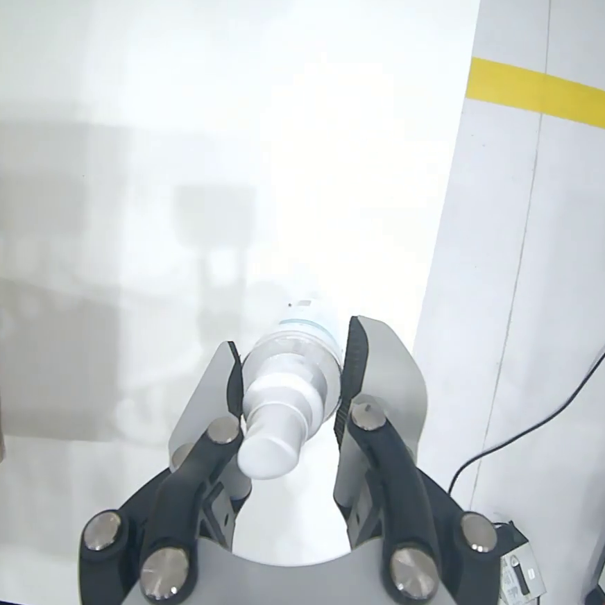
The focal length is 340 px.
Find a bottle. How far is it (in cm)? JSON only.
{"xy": [277, 415], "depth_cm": 8.6}
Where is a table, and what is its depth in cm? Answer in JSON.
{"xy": [217, 136], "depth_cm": 22.6}
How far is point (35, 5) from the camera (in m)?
0.201
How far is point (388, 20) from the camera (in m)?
0.217
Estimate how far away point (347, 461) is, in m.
0.088
